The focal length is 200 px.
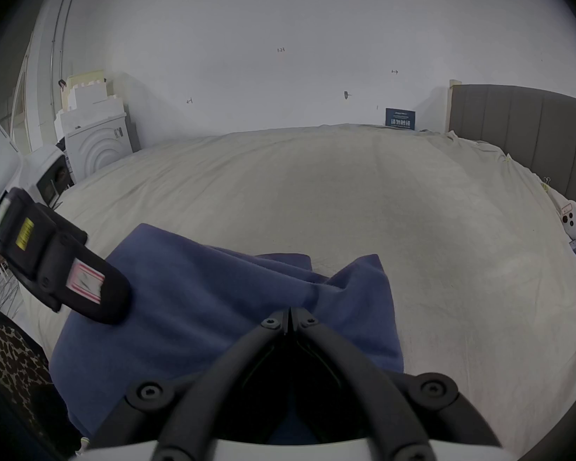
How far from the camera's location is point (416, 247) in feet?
0.565

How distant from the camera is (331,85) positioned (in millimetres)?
860

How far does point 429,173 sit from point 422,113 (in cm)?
88.4

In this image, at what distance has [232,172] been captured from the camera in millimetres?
378

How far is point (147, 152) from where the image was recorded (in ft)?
2.886

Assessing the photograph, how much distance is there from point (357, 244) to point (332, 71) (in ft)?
3.486

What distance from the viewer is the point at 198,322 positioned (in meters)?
0.118

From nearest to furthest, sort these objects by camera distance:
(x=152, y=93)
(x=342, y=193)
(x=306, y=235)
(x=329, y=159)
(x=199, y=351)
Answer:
(x=199, y=351) → (x=306, y=235) → (x=342, y=193) → (x=329, y=159) → (x=152, y=93)

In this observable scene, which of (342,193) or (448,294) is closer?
(448,294)

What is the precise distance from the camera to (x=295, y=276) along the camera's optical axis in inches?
5.87

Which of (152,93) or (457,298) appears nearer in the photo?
(457,298)

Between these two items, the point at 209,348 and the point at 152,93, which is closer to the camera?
the point at 209,348

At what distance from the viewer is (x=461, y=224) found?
186 millimetres

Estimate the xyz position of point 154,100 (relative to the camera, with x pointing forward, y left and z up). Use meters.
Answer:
(1.044, 0.998, 0.945)

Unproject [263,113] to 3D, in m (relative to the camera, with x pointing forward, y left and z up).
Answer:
(1.018, 0.147, 0.669)

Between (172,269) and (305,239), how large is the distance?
4.97 inches

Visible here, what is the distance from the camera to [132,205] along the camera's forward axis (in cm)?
30.9

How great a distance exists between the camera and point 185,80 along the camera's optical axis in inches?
37.13

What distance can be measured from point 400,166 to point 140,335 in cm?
44.5

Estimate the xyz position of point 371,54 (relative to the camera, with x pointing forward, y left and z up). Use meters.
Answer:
(0.702, -0.428, 0.912)

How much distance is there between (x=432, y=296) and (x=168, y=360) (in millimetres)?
199

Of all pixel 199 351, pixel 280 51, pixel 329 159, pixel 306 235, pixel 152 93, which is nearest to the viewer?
pixel 199 351

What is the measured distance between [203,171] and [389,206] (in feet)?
1.219
